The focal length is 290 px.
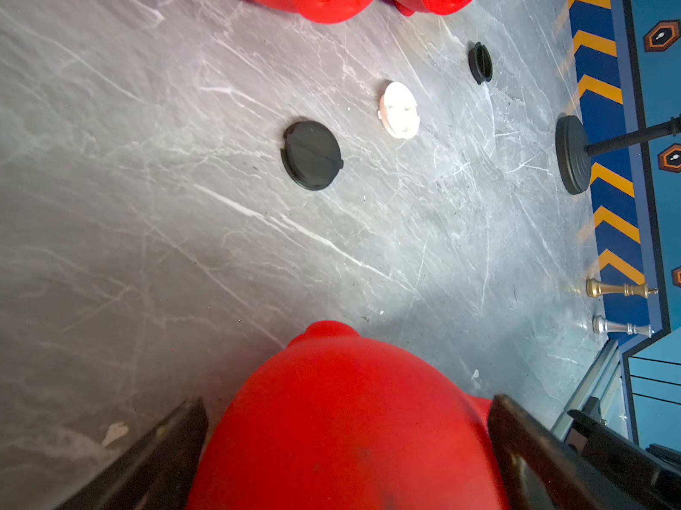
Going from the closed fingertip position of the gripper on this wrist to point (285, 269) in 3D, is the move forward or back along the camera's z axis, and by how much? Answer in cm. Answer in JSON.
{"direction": "forward", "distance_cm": 5.1}

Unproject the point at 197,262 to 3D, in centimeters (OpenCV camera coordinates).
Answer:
(-6.1, 0.3, 12.4)

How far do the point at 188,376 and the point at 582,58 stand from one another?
2.686ft

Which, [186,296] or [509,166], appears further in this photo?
[509,166]

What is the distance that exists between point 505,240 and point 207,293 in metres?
0.290

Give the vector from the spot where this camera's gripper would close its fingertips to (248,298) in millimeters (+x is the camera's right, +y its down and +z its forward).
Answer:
(-46, -30, 40)

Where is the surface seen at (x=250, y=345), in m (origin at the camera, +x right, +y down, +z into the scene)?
(-0.042, 0.040, 0.135)

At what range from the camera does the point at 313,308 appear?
6.13 inches

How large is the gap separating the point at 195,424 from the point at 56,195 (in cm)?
8.5

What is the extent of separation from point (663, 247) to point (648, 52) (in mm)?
328

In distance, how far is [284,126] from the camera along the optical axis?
0.494ft

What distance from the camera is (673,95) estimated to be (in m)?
0.471

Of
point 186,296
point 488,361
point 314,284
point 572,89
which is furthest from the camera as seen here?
point 572,89

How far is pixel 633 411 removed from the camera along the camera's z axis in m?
0.576

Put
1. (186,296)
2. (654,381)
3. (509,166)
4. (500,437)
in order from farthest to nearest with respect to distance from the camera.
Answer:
(654,381)
(509,166)
(186,296)
(500,437)

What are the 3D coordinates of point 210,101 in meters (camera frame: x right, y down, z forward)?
(-0.058, -0.065, 0.130)

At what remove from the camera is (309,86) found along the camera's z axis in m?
0.161

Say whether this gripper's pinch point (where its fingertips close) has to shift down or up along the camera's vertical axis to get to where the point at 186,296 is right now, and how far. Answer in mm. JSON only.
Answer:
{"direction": "up", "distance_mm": 33}

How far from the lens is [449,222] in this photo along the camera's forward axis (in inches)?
9.34

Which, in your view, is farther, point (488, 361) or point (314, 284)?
point (488, 361)

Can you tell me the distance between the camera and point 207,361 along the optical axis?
12.4 cm

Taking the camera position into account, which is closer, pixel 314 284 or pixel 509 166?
pixel 314 284

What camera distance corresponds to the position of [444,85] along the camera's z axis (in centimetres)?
24.4

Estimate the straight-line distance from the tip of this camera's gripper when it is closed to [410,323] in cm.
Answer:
11.6

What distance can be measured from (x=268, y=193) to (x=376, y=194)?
2.97 inches

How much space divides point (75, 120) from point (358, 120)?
0.136 m

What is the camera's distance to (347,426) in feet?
0.236
